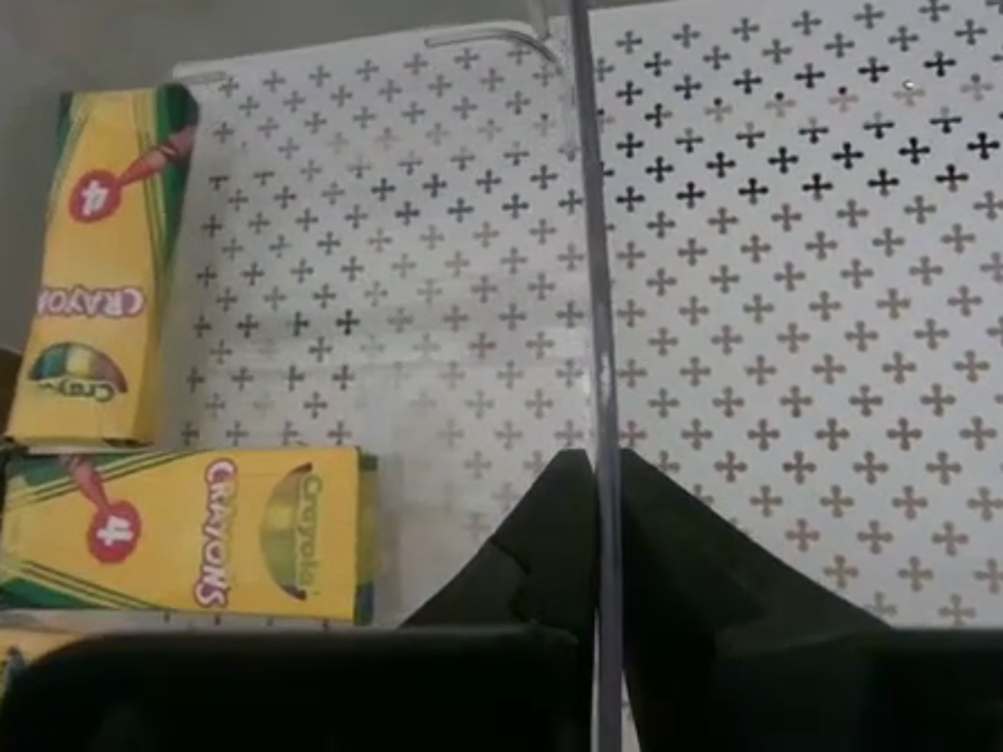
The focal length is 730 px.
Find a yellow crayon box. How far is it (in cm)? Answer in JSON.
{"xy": [86, 402], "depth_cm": 18.1}
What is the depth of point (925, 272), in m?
0.180
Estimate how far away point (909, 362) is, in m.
0.176
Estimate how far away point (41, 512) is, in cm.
17.5
